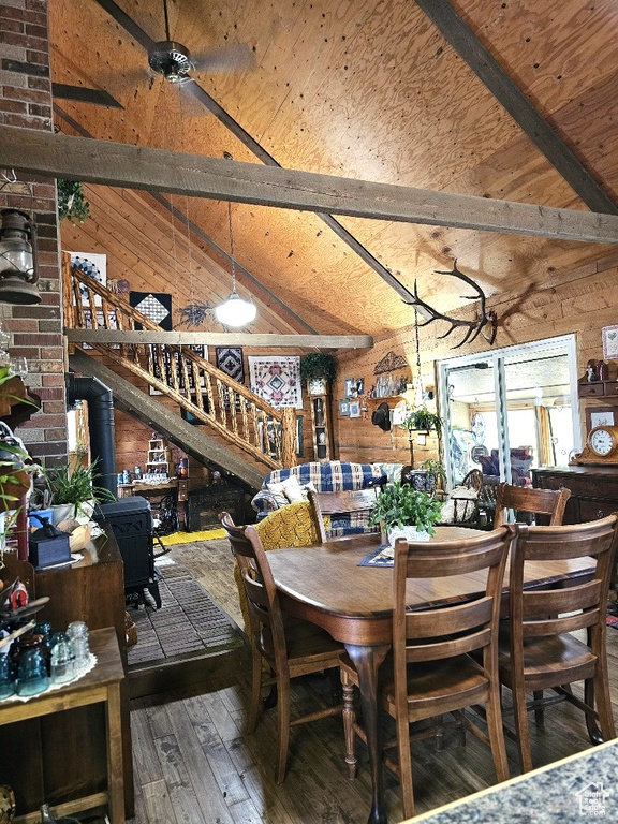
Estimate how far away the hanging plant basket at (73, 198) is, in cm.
361.8
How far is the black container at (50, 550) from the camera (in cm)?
200.0
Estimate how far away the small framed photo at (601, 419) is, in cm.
439.5
